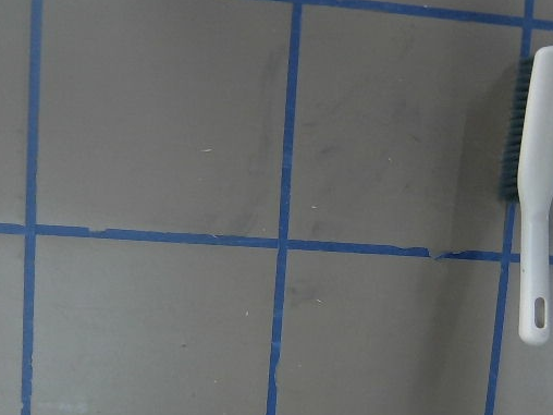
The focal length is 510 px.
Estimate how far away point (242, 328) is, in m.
0.515
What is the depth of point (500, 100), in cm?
51.7
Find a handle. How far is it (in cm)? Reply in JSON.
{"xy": [535, 302], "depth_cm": 46.0}
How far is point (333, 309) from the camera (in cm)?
52.2
